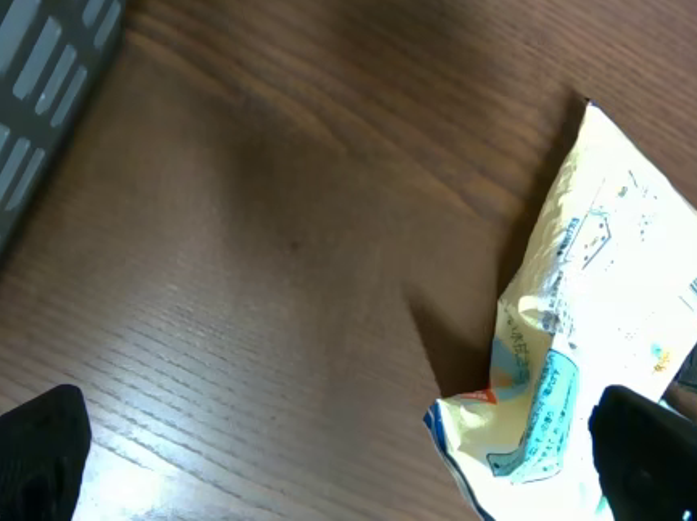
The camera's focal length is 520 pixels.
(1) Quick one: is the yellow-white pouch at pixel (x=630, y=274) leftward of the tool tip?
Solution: No.
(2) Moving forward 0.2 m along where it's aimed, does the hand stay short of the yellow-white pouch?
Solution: No.
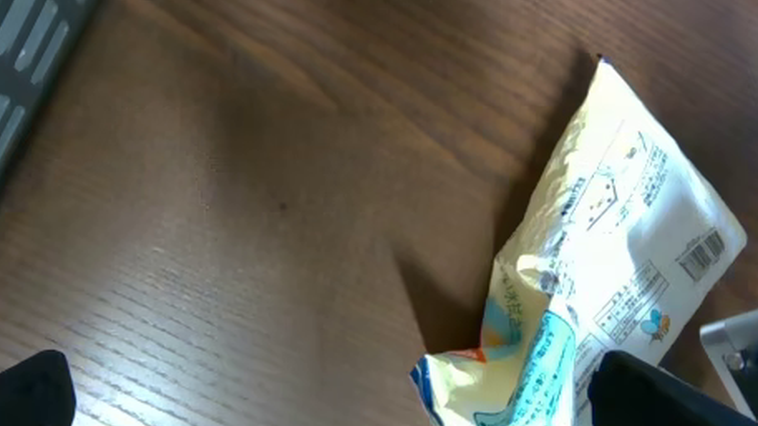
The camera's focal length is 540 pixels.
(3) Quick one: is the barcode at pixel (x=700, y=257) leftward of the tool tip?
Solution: No.
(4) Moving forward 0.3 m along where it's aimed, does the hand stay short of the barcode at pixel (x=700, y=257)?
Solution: No.
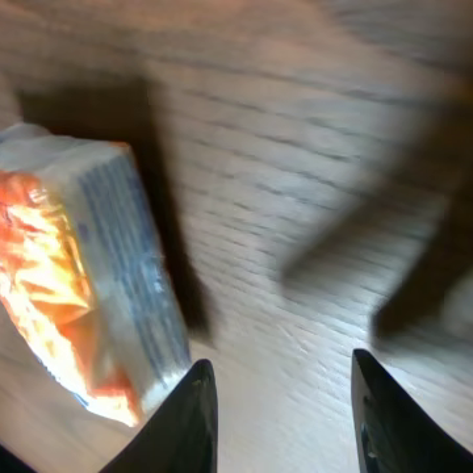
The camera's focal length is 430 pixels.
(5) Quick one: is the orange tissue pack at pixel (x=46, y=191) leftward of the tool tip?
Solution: Yes.
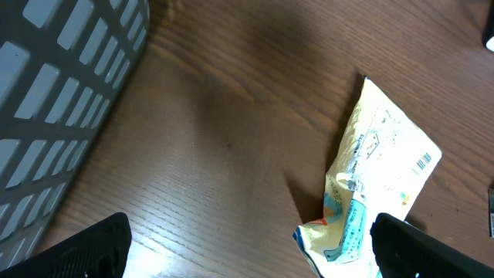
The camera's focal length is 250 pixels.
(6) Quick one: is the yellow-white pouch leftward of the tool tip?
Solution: No.
